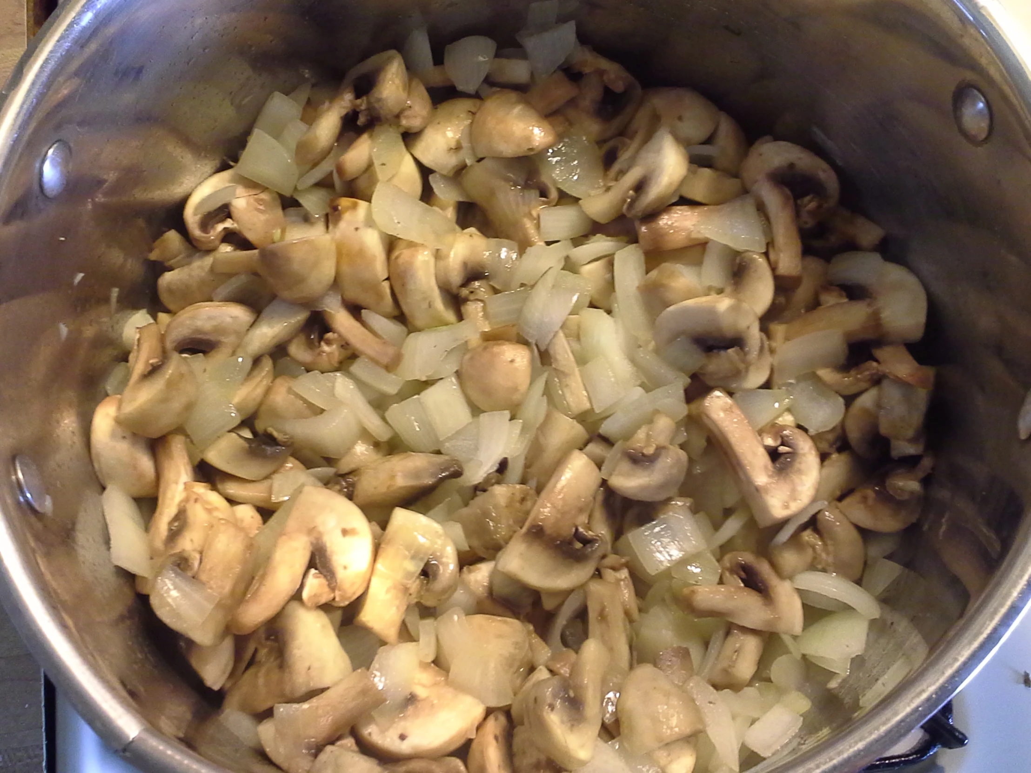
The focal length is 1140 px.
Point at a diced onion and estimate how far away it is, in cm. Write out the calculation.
Location: (838, 592)
Edge pixels: (796, 574), (880, 608)
Size in the image = √((880 - 796)² + (608 - 574)²) = 91 px
True size ≈ 2.4 cm
Distance from the camera = focal length · true size / size in the image = 1140 · 2.4 / 91 = 30.1 cm
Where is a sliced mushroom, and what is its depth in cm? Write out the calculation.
Location: (558, 531)
Edge pixels: (535, 589), (585, 456)
Size in the image = √((585 - 535)² + (589 - 456)²) = 142 px
True size ≈ 3.6 cm
Distance from the camera = focal length · true size / size in the image = 1140 · 3.6 / 142 = 28.9 cm
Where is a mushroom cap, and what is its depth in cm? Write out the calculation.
Location: (425, 721)
Edge pixels: (366, 745), (475, 699)
Size in the image = √((475 - 366)² + (745 - 699)²) = 118 px
True size ≈ 2.8 cm
Distance from the camera = focal length · true size / size in the image = 1140 · 2.8 / 118 = 27.1 cm
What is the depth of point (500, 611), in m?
0.30
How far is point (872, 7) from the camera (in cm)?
28.3
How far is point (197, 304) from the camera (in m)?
0.30
